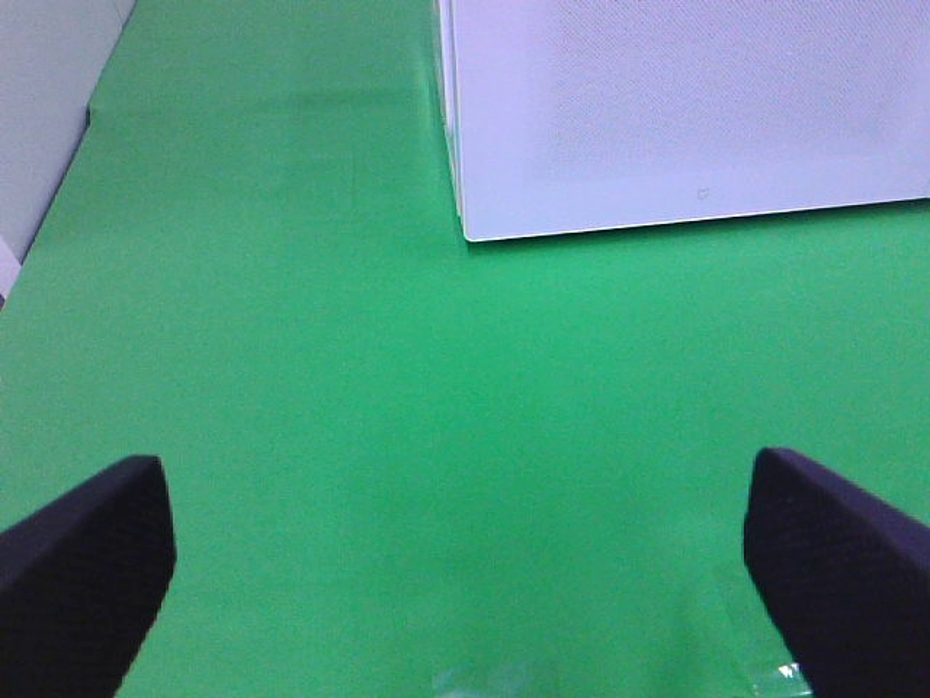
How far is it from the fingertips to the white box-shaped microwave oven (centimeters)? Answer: approximately 39.8 centimetres
